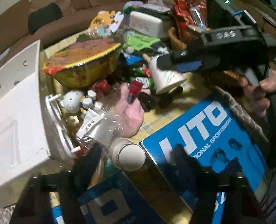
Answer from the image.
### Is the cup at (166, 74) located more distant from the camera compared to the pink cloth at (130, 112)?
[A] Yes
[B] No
B

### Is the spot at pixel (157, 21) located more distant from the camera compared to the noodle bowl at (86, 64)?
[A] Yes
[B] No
A

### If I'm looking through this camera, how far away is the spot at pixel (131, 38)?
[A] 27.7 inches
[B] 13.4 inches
B

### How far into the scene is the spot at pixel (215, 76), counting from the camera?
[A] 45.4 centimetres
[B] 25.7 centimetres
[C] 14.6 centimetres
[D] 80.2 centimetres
B

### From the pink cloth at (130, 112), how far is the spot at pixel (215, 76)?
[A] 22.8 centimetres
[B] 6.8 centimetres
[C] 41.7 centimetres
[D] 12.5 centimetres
A

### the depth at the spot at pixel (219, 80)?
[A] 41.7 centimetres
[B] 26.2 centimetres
B

